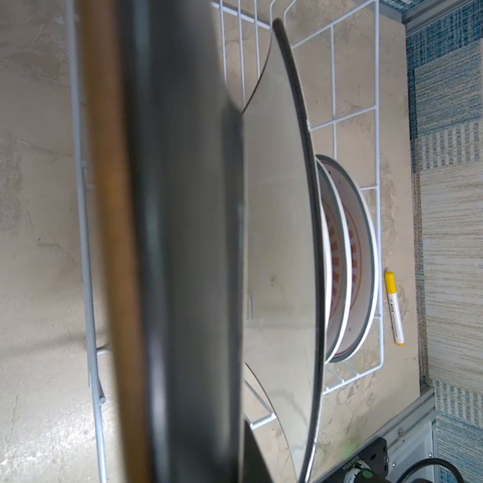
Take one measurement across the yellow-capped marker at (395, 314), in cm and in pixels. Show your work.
Physical span ≈ 14.1 cm
Endpoints: (388, 271), (400, 345)
Span in the image = √((400 - 388)² + (345 - 271)²) = 75 px
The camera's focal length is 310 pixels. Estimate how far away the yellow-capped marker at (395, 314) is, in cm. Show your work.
Depth = focal length × physical span / span in the image = 310 × 14.1 / 75 = 58.3 cm
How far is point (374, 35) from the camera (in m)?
0.55
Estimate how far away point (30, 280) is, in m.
0.28
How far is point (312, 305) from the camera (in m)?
0.15
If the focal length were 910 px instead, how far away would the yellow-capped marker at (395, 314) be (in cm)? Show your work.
Depth = focal length × physical span / span in the image = 910 × 14.1 / 75 = 171.1 cm
